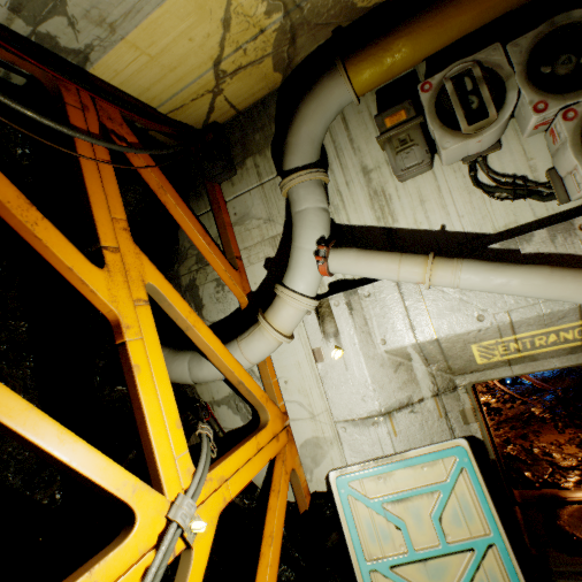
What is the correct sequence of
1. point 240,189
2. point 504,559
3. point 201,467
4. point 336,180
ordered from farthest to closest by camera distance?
point 240,189 → point 336,180 → point 504,559 → point 201,467

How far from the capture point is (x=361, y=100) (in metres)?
4.92

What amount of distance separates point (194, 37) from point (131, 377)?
368cm

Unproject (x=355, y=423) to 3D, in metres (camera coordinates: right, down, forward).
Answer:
(0.80, 1.67, 4.70)

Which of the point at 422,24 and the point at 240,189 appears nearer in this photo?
the point at 422,24

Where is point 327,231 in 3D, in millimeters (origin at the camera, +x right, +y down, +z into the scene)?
(442, -747, 4665)

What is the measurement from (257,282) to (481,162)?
3.28 meters

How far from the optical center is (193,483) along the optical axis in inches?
135

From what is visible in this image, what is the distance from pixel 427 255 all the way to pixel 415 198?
937 millimetres

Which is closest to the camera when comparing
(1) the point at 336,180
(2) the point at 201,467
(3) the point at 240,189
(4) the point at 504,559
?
(2) the point at 201,467

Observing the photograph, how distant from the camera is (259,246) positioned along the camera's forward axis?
5612 millimetres

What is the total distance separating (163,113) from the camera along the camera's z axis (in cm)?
503

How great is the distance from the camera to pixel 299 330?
5412 mm

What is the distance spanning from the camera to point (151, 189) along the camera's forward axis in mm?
4795

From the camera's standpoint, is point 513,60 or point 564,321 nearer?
point 513,60

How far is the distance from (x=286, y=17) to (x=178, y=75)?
1.43 m

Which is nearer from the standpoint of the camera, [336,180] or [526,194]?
[526,194]

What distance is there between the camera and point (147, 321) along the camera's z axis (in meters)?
3.62

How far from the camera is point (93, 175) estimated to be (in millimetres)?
3567

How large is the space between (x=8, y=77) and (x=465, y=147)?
4901 mm

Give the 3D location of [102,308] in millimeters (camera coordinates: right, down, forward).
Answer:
(-1753, 164, 3316)

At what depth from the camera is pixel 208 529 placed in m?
3.52

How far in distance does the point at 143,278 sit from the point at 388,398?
10.6 feet
